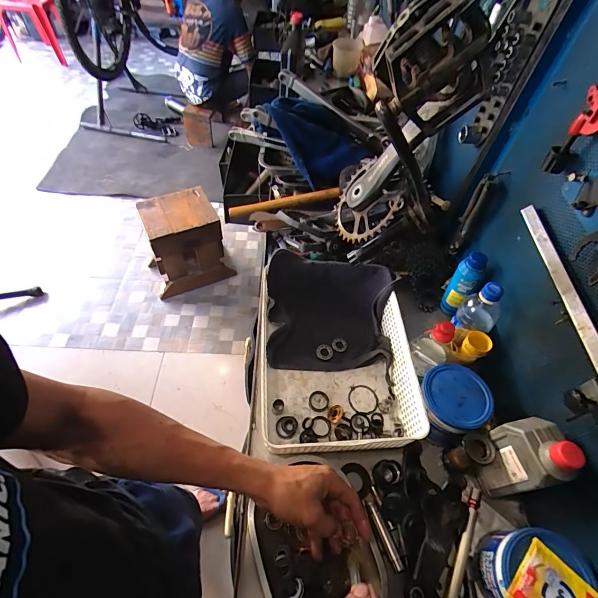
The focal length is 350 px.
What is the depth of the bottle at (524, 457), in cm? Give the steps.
Endpoints: (476, 476), (582, 450)
Physical size ≈ 15.1 cm
Apparent size = sqrt((582 - 476)^2 + (476 - 450)^2) = 109 px
Distance = focal length * physical size / apparent size = 350 * 15.1 / 109 = 48.5 cm
